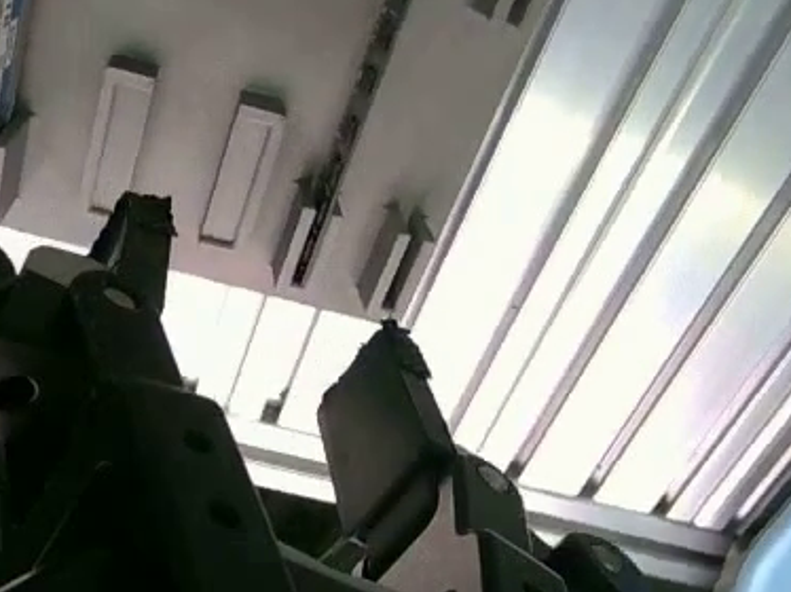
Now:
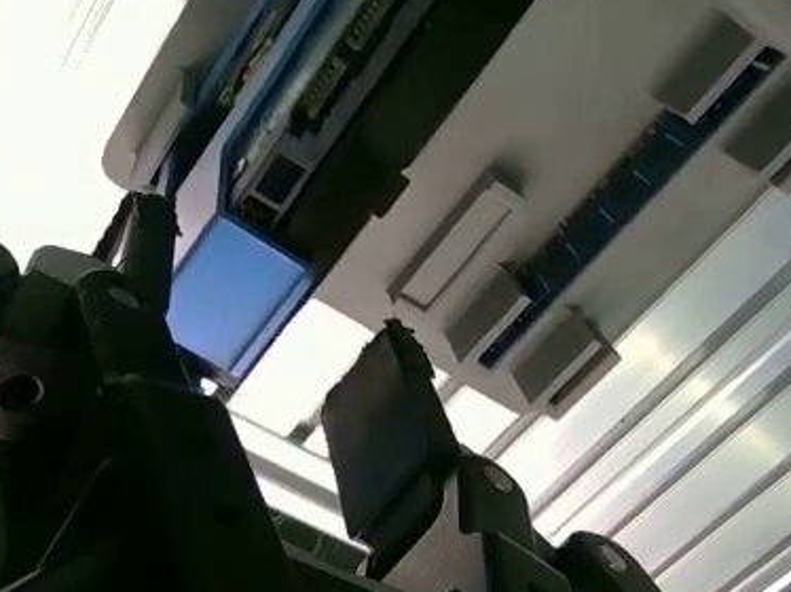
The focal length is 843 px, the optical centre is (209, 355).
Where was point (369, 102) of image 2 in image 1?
out of view
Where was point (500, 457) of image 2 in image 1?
hidden
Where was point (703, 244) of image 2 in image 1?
[503, 105]
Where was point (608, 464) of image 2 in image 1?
[511, 353]
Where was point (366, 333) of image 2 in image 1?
[206, 281]
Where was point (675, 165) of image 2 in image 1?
[396, 37]
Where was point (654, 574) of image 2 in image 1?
[615, 456]
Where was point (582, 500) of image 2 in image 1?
[501, 395]
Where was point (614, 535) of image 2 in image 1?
[552, 425]
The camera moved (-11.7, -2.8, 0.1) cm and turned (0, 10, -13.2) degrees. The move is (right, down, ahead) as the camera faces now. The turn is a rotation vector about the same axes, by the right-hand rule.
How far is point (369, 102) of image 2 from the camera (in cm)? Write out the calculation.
Same point in image 1: out of view, so can't triangulate
Depth by eye ≈ 13.8 cm
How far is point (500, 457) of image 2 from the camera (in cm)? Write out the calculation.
Same point in image 1: hidden, so can't triangulate
Depth by eye ≈ 37.4 cm
